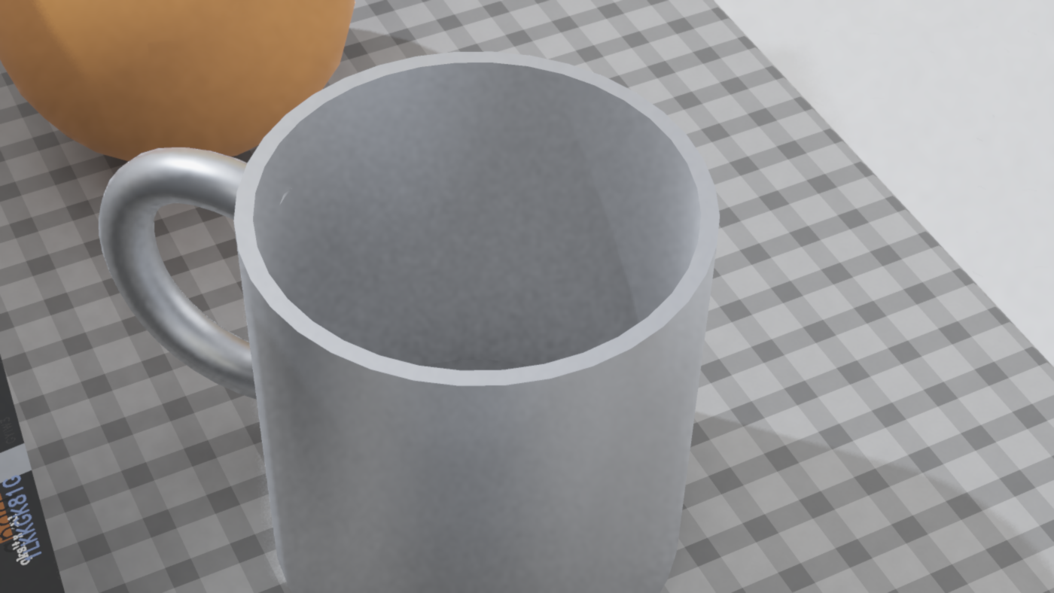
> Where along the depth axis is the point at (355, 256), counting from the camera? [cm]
around 35.1 cm
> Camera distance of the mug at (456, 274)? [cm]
around 36.6 cm
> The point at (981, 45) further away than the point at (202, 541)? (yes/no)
yes
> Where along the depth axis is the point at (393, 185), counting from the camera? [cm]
around 34.4 cm
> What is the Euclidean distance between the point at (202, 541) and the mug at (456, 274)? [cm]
around 7.0 cm
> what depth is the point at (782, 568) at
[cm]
around 35.5 cm
